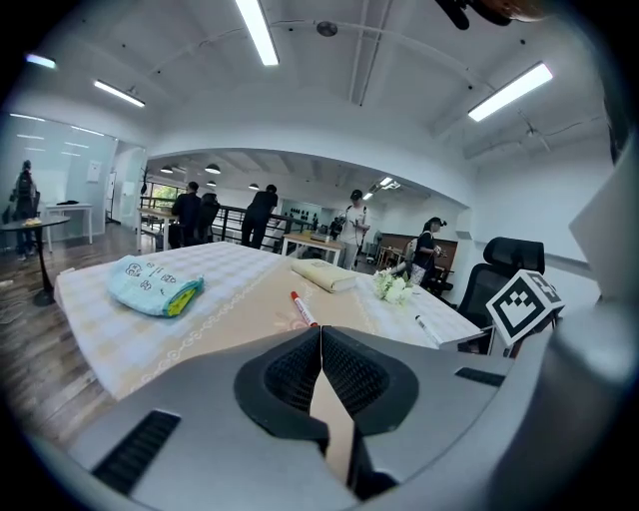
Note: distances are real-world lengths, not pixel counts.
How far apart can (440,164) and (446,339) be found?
3534 millimetres

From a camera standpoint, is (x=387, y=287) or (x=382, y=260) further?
(x=382, y=260)

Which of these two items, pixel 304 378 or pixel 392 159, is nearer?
pixel 304 378

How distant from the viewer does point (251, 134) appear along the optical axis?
7.640 feet

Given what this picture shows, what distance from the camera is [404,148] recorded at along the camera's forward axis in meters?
2.26

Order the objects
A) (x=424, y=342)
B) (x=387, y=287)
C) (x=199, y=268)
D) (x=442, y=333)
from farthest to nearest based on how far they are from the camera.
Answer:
(x=387, y=287) > (x=199, y=268) > (x=442, y=333) > (x=424, y=342)

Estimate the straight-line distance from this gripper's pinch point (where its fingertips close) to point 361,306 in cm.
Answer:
34.8

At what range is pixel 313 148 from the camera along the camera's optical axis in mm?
2366

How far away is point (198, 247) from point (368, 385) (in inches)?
32.18

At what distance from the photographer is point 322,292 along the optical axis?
0.46 metres

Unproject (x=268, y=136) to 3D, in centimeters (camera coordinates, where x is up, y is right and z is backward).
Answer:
(223.8, -94.0, -233.8)

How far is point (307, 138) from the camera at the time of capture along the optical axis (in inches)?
91.86

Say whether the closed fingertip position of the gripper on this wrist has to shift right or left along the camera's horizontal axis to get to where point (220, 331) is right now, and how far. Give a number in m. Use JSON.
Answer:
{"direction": "left", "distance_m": 0.172}

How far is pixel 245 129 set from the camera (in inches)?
90.60

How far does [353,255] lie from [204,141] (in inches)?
155.94

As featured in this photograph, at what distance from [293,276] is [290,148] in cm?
276.0

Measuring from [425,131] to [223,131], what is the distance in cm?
414.8

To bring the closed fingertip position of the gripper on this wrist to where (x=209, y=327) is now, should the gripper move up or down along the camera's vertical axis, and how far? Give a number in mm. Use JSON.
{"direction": "down", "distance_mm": 71}

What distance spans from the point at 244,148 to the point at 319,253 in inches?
126.26

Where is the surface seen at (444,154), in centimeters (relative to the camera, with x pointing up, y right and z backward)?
(206.7, 259.8, -220.3)

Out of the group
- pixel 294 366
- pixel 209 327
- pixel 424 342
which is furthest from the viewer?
pixel 424 342

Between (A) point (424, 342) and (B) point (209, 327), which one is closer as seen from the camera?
(B) point (209, 327)

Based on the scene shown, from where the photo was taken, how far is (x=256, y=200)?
2.26 meters

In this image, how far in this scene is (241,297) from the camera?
1.072 feet

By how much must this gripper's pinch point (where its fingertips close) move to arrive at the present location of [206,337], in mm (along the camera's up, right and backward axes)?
(-78, -184, -78)

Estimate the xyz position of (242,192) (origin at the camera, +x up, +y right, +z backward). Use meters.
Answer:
(2.206, -2.668, -4.764)

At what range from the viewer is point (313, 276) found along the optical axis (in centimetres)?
52.0
